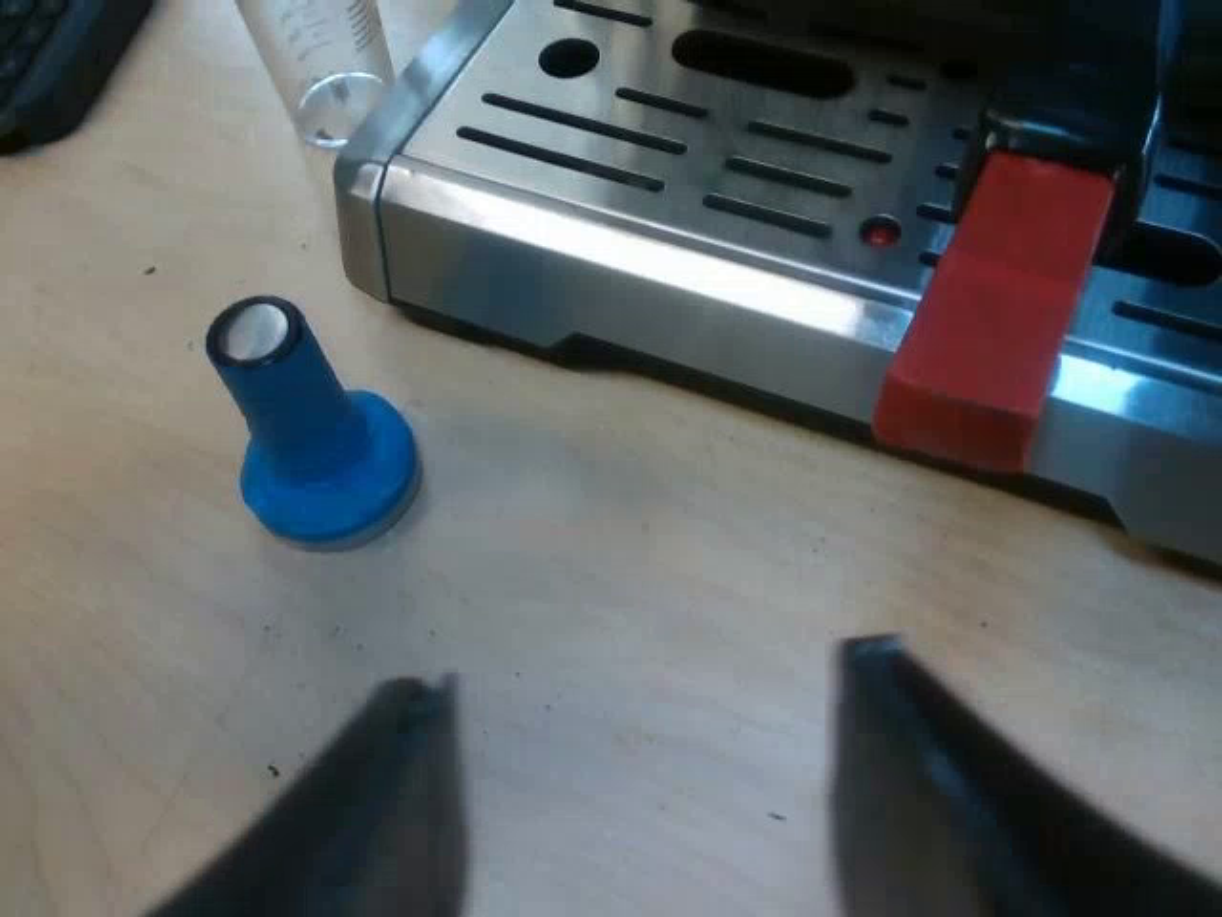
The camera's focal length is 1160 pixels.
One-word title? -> Countertop
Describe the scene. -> A blue object with a round, flared base stands on a pale wooden surface, beside a metal machine with a slotted tray. A red bar juts out over the tray's front edge, and a clear marked container is behind it to the left. Two blurry dark gripper fingers reach in from the bottom.
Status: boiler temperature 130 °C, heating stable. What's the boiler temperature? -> The boiler temperature is 130 °C.
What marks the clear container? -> Graduation lines
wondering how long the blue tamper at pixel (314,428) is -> 7.4 centimeters
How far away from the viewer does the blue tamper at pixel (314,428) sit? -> 31.2 centimeters
